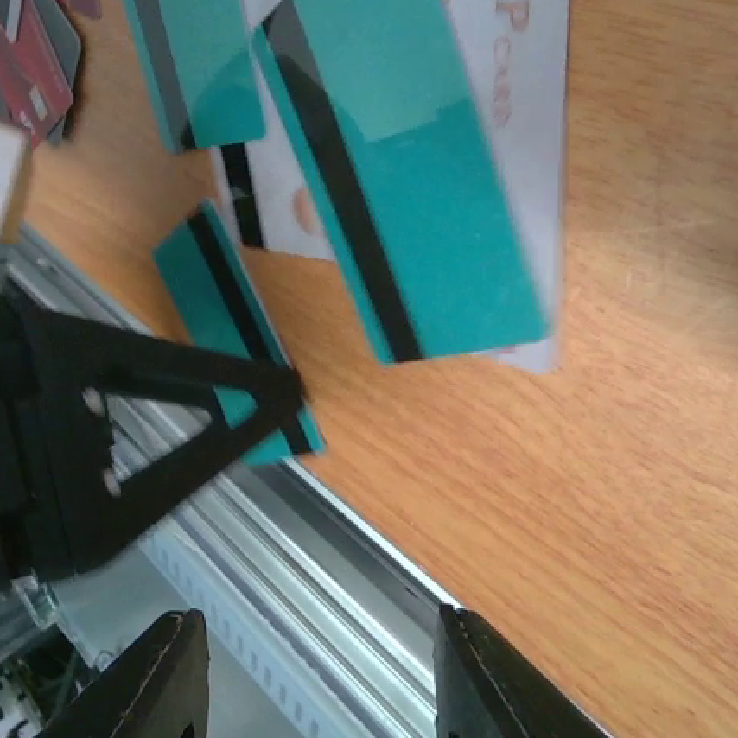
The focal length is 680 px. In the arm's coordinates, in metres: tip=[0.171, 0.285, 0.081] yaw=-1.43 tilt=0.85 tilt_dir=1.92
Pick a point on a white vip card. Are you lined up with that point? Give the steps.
White vip card: pixel (512, 37)
Spot straight below the gripper: (597, 434)
Gap right in the image ≈ -0.031 m
Gap up in the image ≈ 0.068 m
Image right, in the arm's axes = (cos(yaw), sin(yaw)) = (cos(-1.43), sin(-1.43)) = (0.140, -0.990)
Image up, in the arm's axes = (-sin(yaw), cos(yaw)) = (0.990, 0.140)
Move = gap right * image right + gap up * image up = -0.031 * (0.140, -0.990) + 0.068 * (0.990, 0.140) = (0.063, 0.040) m
New position = tip + move = (0.171, 0.285) + (0.063, 0.040) = (0.234, 0.325) m
Length of the move = sqrt(0.063^2 + 0.040^2) = 0.075 m
Lined up (within 0.02 m)? 0.075 >= 0.02, so no
